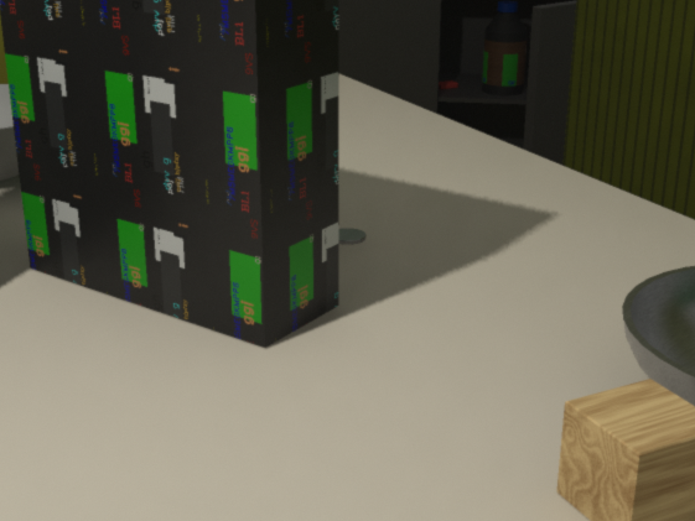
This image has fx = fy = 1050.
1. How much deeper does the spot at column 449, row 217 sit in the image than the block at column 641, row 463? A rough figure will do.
29 centimetres
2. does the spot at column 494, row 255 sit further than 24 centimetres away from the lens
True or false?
true
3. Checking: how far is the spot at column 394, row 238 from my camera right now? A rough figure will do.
56 centimetres
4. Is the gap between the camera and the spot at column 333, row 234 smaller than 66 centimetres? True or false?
true
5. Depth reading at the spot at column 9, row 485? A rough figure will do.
34 centimetres
